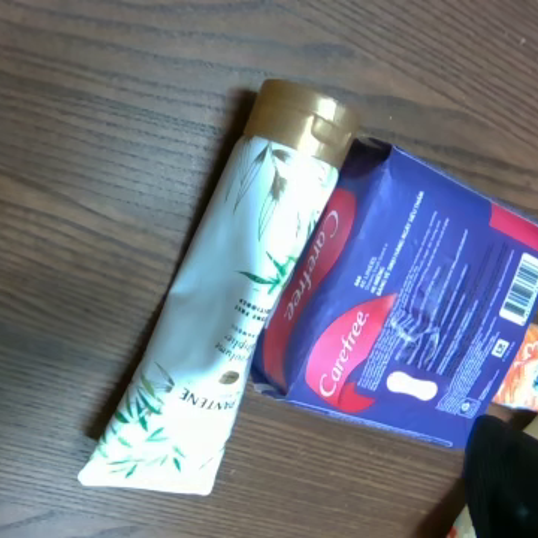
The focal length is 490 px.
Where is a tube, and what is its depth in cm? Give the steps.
Position in the image: (160, 449)
Opposite edges: (142, 487), (327, 97)
Span in pixels = √((327 - 142)² + (487 - 97)²) = 432 px
Physical span ≈ 20.5 cm
Depth = focal length × physical span / span in pixels = 490 × 20.5 / 432 = 23.3 cm
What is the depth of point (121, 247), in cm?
23.9
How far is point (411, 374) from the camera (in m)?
0.23
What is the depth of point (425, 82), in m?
0.26
